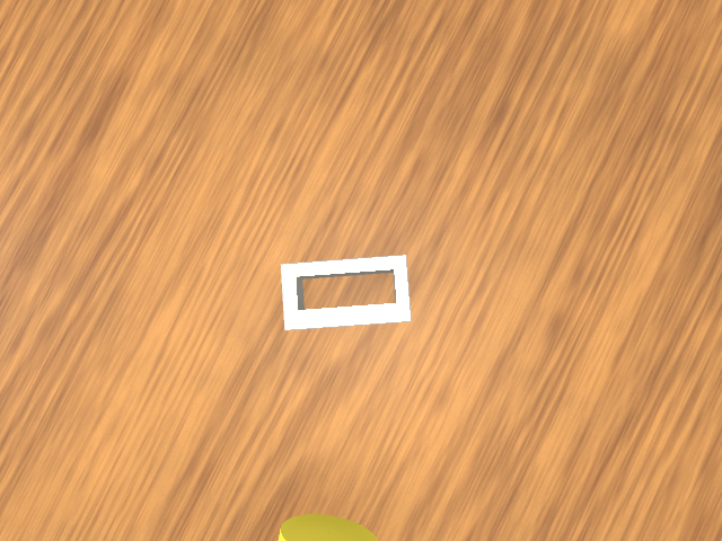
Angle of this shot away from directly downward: 4 deg
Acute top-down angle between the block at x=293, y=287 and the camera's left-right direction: 4 deg
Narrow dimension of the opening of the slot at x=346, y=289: 0.016m
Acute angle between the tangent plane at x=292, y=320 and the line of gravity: 90 deg
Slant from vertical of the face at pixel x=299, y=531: 0 deg
